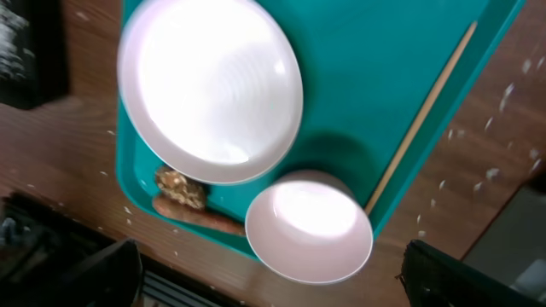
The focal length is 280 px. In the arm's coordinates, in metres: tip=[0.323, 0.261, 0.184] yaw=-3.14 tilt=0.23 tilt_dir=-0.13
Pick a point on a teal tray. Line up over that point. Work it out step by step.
Teal tray: at (374, 46)
Spot straight below the gripper: (317, 114)
Offset right in the image ≈ 0.043 m
Offset up in the image ≈ 0.062 m
Image right, in the arm's axes = (cos(yaw), sin(yaw)) = (cos(-3.14), sin(-3.14)) = (-1.000, -0.002)
Image up, in the arm's axes = (-sin(yaw), cos(yaw)) = (0.002, -1.000)
Move = offset right × image right + offset up × image up = 0.043 × (-1.000, -0.002) + 0.062 × (0.002, -1.000) = (-0.043, -0.062) m
New position = tip + move = (0.323, 0.261) + (-0.043, -0.062) = (0.280, 0.199) m
Length of the move = √((-0.043)² + (-0.062)²) = 0.075 m
Lined up already (within 0.02 m)? 0.075 ≥ 0.02, so no
